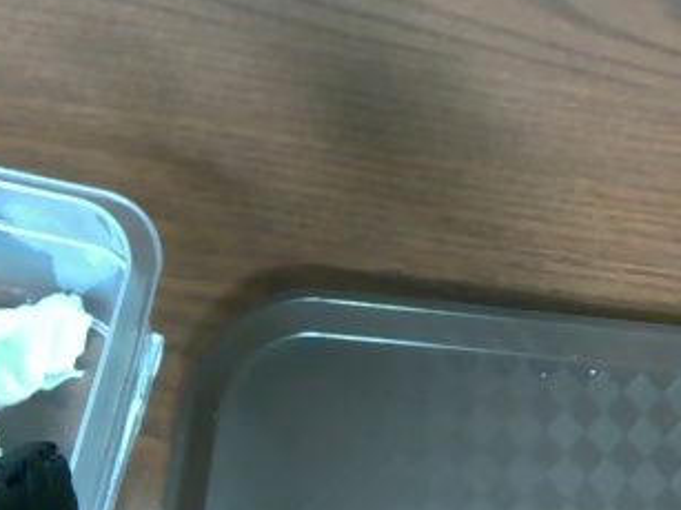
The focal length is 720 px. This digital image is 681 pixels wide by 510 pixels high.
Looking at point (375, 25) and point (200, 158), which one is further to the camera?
point (375, 25)

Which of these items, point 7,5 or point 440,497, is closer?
point 440,497

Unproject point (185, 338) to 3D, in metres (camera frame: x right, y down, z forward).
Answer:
(-0.059, 0.032, 0.288)

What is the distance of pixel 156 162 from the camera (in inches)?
12.24

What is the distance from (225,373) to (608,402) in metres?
0.157

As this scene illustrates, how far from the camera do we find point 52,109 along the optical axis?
0.314m

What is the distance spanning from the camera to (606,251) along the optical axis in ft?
1.052

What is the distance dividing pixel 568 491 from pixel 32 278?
218 mm

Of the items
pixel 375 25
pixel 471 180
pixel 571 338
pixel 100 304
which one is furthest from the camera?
pixel 375 25

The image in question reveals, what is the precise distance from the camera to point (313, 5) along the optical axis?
0.346 meters

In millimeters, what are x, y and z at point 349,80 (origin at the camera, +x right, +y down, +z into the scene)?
(5, -82, 335)

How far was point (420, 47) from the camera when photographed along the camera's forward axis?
345mm

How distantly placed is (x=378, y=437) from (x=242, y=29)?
0.194 m

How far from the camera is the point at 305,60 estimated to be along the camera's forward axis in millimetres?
335

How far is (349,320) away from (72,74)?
162mm

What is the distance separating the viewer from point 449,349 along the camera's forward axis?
294mm

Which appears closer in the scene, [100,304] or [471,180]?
[100,304]

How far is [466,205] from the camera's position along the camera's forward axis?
32.1 centimetres

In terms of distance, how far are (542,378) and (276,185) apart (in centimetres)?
13.9

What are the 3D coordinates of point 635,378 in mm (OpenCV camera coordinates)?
(126, 52, 299)

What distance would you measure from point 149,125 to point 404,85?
11.7 centimetres

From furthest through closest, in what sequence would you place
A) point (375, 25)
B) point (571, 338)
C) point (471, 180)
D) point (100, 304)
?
point (375, 25) → point (471, 180) → point (571, 338) → point (100, 304)

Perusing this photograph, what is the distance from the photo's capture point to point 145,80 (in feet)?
1.059
